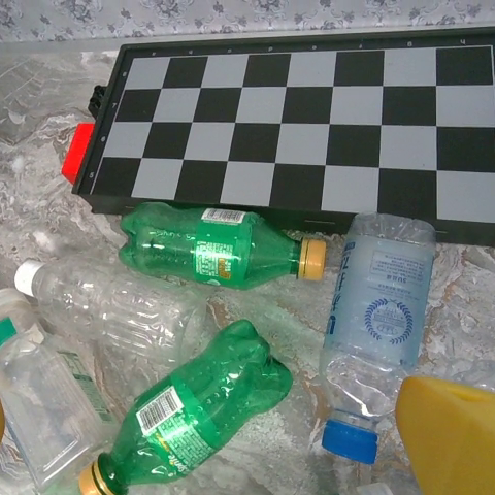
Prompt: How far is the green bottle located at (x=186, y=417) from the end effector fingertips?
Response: 17.6 cm

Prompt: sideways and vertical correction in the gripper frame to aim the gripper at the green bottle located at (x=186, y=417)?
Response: left: 0.6 cm, down: 13.3 cm

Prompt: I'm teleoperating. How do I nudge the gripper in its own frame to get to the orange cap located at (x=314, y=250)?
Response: right: 8.5 cm, down: 5.3 cm, forward: 19.2 cm

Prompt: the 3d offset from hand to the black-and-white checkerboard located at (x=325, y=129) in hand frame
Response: right: 10.7 cm, up: 1.9 cm, forward: 27.0 cm

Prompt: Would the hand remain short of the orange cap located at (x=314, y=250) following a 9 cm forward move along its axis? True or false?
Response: true

